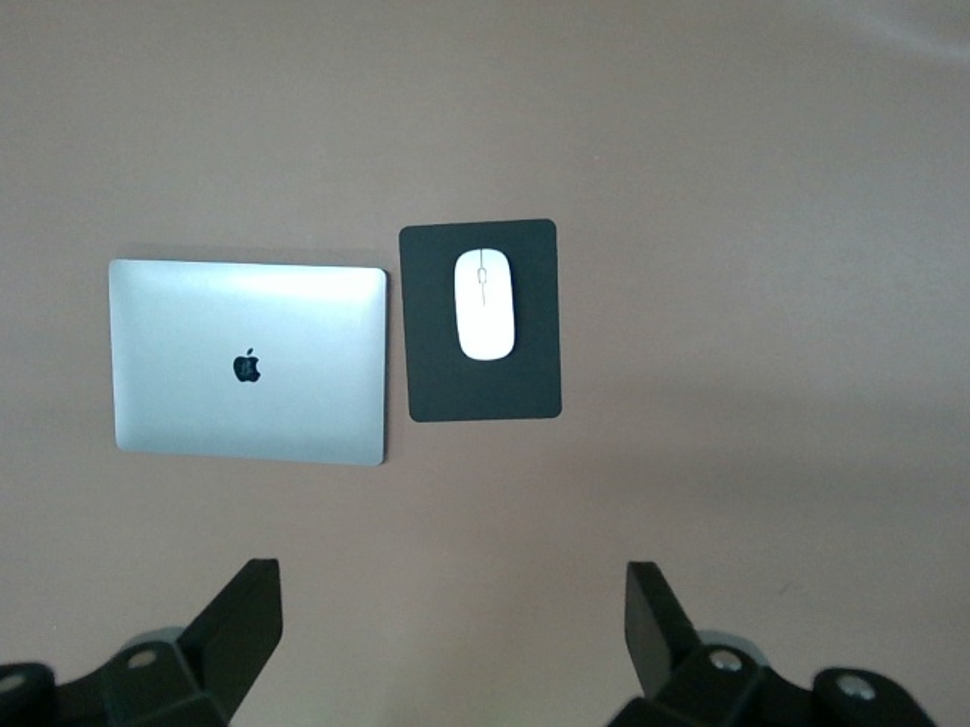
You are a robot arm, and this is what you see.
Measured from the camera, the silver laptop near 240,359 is 0.631 m away.
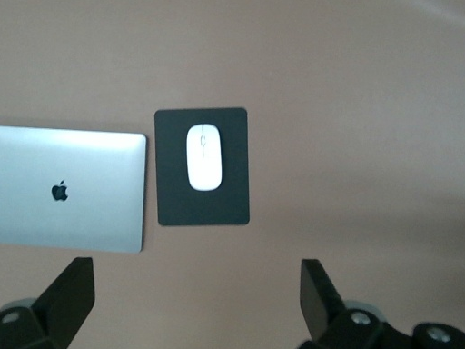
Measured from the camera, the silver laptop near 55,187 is 0.625 m away.
